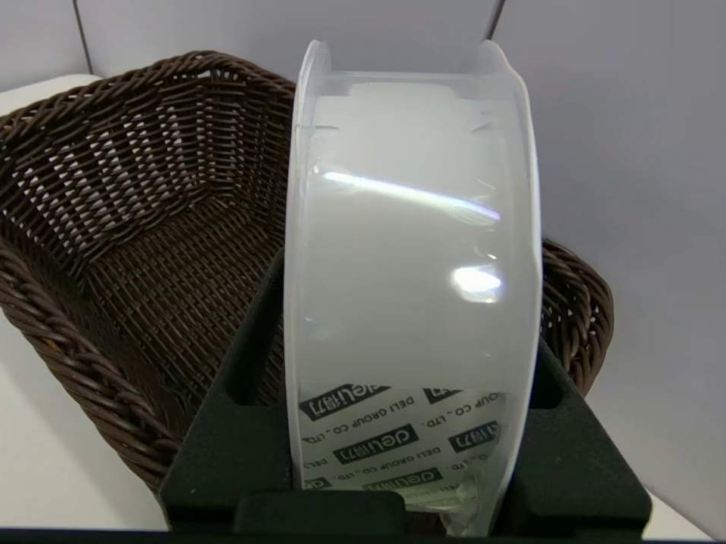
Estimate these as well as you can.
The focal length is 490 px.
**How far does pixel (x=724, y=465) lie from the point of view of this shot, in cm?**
25.4

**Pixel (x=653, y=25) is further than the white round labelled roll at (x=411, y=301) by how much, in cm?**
11.7

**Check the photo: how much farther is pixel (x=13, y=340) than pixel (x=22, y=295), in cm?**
9.2

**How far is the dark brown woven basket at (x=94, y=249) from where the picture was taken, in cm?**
30.0

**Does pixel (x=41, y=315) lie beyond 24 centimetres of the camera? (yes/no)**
No

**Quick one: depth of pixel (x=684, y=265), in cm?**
21.8

